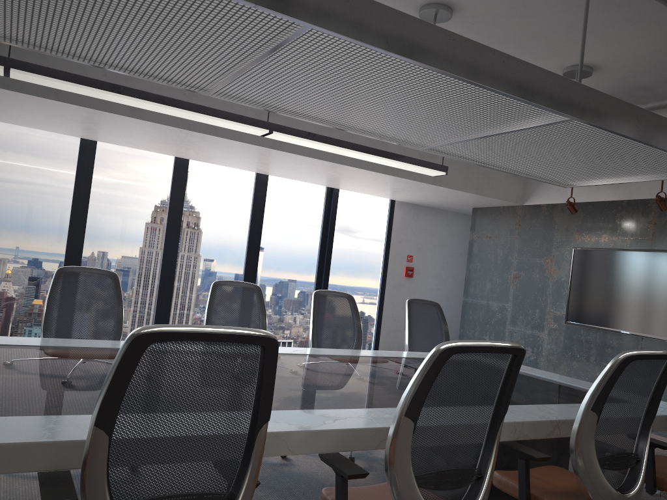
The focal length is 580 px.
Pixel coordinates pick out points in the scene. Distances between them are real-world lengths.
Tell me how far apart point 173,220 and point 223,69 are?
4.82m

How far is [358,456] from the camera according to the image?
4242 millimetres

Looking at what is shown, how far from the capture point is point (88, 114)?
5.49m

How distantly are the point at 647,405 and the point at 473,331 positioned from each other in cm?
607

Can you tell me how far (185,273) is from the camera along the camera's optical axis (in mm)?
7694

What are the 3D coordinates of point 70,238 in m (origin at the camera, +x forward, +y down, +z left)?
(6.97, -0.14, 3.17)

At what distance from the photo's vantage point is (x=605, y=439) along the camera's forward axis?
8.23ft

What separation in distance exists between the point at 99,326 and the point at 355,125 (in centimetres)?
214

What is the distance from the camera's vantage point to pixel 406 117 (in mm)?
3535

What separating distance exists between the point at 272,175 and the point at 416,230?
9.00 feet

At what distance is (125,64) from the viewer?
3.13 meters

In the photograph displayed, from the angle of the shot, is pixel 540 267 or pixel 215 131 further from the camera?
pixel 540 267

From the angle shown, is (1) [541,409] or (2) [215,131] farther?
(2) [215,131]

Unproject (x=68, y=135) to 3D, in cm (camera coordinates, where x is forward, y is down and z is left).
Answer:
(671, -134, 308)

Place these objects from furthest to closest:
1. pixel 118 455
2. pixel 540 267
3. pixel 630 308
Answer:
pixel 540 267, pixel 630 308, pixel 118 455

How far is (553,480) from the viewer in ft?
9.13

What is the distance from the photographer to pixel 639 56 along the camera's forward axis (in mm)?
4698

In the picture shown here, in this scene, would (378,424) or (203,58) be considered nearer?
(378,424)

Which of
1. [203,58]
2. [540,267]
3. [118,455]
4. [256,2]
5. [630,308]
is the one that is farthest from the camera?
[540,267]

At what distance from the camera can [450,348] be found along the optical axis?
1.83 metres

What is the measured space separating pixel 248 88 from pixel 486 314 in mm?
6059

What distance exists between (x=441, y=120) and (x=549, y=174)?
5.46 ft

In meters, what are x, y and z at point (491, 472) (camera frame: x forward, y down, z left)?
(2.07, 0.80, -0.57)
